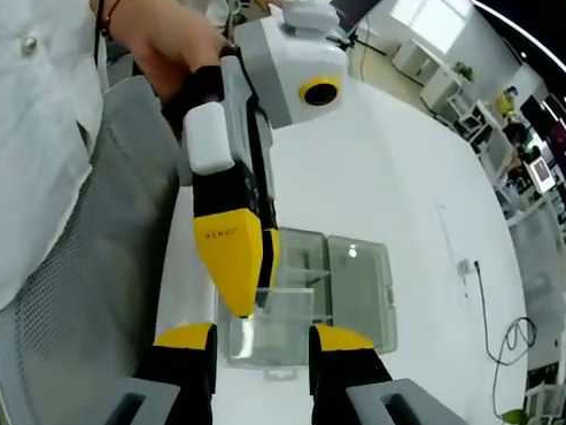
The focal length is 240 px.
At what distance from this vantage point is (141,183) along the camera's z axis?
265 mm

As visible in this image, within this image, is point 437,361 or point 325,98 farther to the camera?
point 437,361

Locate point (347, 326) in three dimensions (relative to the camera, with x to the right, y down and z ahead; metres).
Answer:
(0.084, 0.144, 0.277)

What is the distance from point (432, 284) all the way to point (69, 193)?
55.7 cm

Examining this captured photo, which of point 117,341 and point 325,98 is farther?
point 117,341

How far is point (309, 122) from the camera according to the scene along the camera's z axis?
19.69 inches

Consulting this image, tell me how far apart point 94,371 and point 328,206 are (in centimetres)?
39.4

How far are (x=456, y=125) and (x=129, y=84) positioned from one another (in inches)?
161.70

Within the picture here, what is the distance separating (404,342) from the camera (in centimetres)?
31.9

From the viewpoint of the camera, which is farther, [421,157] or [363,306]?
[421,157]

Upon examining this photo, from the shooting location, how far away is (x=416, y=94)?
3.33 meters

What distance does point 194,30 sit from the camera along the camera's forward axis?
4.52 inches

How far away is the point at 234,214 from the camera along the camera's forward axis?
96mm

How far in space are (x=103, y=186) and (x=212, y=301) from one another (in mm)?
181

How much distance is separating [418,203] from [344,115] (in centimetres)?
28.1

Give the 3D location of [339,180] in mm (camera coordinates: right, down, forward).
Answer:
(104, -58, 437)

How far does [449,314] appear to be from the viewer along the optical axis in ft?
1.24

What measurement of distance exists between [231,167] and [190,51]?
87 millimetres

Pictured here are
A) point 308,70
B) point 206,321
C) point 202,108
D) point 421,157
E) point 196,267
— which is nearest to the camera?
point 202,108

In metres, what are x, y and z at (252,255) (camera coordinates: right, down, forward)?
(-0.013, 0.018, 0.099)

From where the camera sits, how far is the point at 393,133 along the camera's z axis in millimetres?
617

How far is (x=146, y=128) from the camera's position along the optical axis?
0.846 feet

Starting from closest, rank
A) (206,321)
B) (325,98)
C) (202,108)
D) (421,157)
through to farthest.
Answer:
(202,108), (325,98), (206,321), (421,157)
